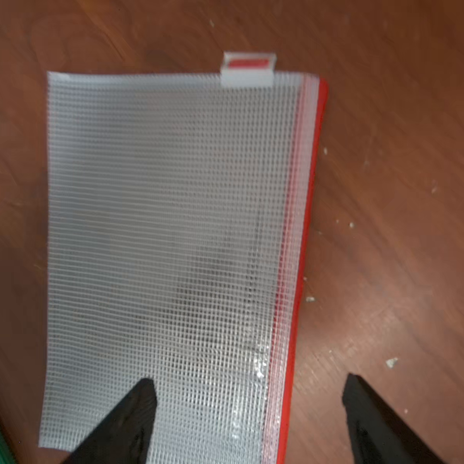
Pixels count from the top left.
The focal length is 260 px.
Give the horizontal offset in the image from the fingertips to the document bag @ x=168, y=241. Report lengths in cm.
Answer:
I'd say 5.8 cm left.
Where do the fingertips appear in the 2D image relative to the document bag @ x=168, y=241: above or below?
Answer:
The fingertips appear below the document bag @ x=168, y=241 in the 2D image.
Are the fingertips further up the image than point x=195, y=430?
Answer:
Yes.
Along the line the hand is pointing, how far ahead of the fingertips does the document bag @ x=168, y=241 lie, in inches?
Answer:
Still 3.6 in.
